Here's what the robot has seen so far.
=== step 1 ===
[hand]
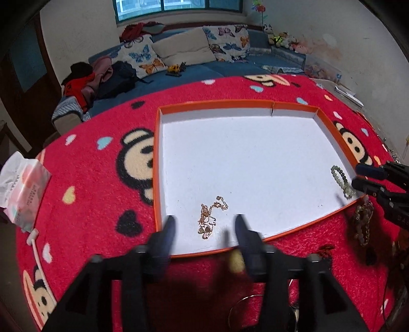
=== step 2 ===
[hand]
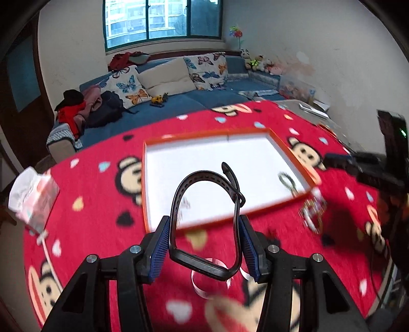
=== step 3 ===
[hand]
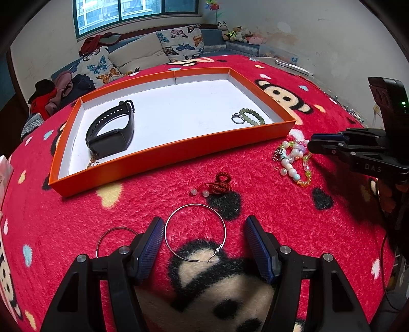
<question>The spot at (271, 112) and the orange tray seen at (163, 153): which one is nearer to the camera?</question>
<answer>The orange tray seen at (163, 153)</answer>
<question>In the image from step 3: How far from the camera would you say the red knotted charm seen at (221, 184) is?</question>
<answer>14.0 cm</answer>
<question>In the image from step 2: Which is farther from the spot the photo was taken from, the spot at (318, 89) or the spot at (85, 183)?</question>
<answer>The spot at (318, 89)</answer>
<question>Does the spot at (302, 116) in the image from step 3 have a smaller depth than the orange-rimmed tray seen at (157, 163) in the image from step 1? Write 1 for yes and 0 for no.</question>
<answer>0</answer>
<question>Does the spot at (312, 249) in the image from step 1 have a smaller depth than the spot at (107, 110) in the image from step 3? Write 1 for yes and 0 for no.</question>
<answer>1</answer>
